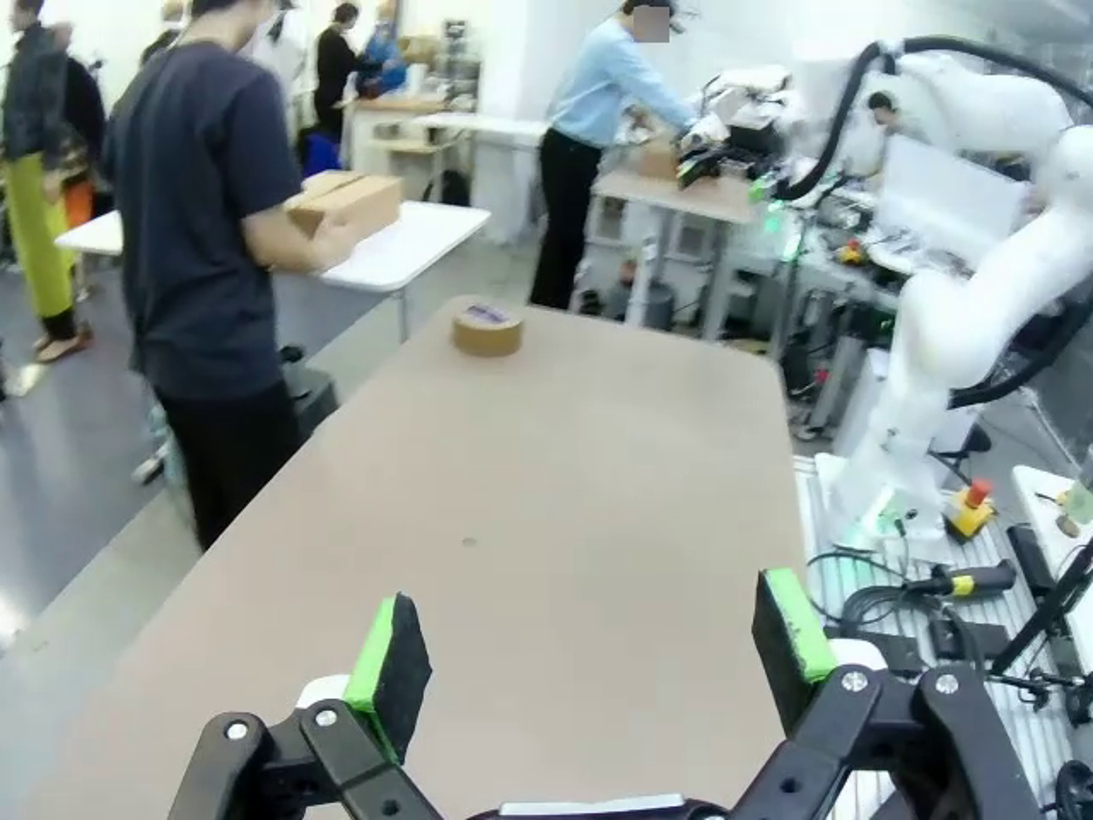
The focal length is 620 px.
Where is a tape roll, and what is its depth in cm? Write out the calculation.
Pixel: (487, 330)
Edges: (453, 329), (521, 329)
Apparent span = 521 - 453 = 68 px
True span ≈ 10.3 cm
Distance from the camera = focal length · true span / apparent span = 620 · 10.3 / 68 = 93.9 cm
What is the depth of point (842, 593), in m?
0.779
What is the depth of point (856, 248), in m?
2.186
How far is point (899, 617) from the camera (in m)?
0.743
